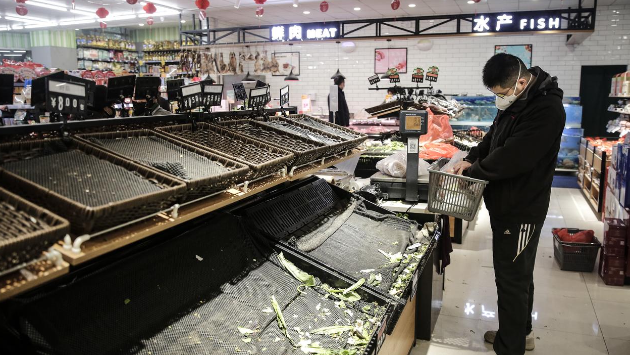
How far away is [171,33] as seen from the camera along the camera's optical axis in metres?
14.3

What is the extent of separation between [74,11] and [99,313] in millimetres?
12312

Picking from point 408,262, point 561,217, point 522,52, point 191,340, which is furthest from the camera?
point 522,52

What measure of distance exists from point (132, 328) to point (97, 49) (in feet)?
48.4

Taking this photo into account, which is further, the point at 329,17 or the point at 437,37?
the point at 329,17

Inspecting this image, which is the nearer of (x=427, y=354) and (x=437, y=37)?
(x=427, y=354)

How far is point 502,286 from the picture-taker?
2.87 meters

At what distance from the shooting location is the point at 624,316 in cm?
379

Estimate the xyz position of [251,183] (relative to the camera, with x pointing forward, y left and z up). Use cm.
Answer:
(206, 29, -3)

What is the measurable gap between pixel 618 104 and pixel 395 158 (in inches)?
289

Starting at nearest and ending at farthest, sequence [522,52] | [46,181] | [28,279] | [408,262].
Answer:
[28,279]
[46,181]
[408,262]
[522,52]

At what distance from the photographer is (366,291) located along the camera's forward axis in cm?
212

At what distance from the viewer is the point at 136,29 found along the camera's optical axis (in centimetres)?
1502

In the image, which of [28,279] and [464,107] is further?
[464,107]

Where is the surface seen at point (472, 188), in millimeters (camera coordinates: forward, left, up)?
(2772, -968, -70)

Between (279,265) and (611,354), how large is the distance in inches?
105

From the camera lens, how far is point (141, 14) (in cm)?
1164

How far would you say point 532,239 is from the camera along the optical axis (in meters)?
2.74

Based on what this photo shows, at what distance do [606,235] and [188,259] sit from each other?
427 centimetres

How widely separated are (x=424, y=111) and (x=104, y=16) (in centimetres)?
738

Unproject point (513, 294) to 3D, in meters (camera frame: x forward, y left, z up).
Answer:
(2.82, -1.24, -0.73)

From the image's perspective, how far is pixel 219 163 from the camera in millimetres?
1807

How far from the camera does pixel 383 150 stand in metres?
6.01
